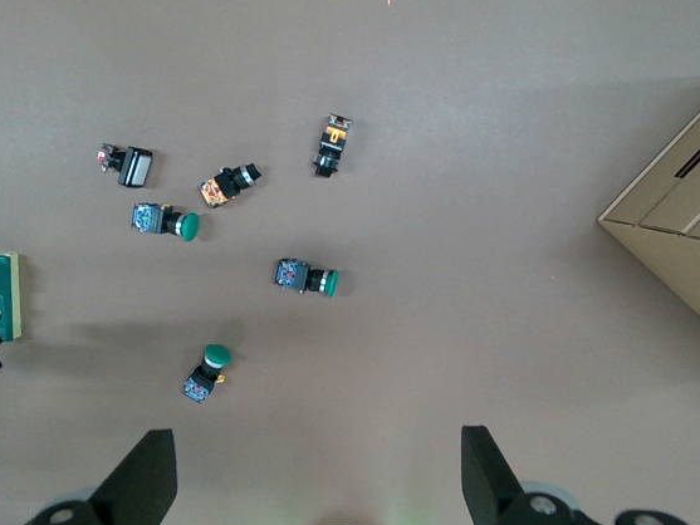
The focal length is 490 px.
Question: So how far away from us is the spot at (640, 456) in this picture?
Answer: 69.7cm

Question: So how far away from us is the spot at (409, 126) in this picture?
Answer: 62.3cm

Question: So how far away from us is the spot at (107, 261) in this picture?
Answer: 66.8cm

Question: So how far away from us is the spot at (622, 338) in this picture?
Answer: 66.6cm

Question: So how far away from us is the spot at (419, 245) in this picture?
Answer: 65.1cm

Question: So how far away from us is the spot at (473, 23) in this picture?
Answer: 59.7cm

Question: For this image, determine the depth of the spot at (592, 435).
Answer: 69.3cm

